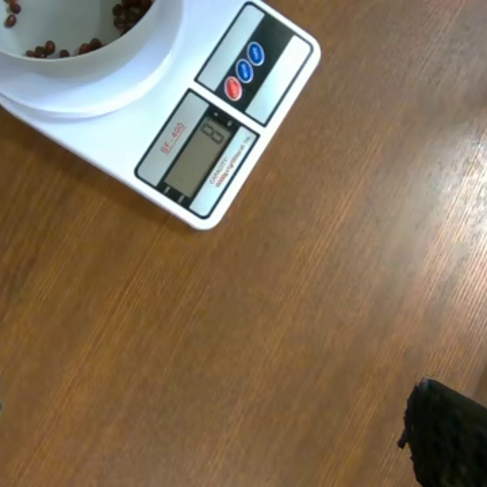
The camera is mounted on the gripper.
Query: how much to nudge the hand left or right for the scale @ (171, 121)
I need it in millimetres. No need to be exact. Answer in JSON. Positive means right.
Result: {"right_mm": -24}
Query: Identify whether the bowl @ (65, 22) is left or right of the gripper in the image. Answer in JSON.
Result: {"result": "left"}
Query: what's the forward distance to the bowl from the fingertips along the gripper's pointing direction
I need it in millimetres. No need to be exact. Answer in JSON.
Result: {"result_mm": 227}
Query: Going 310 millimetres along the direction the fingers point: short of the scale still? Answer in JSON.
Result: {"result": false}
Query: Homework: in the wrist camera image, how far above or below the gripper axis is the scale in millimetres? No need to be exact. Answer in JSON. Count up as positive.
Result: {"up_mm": 20}
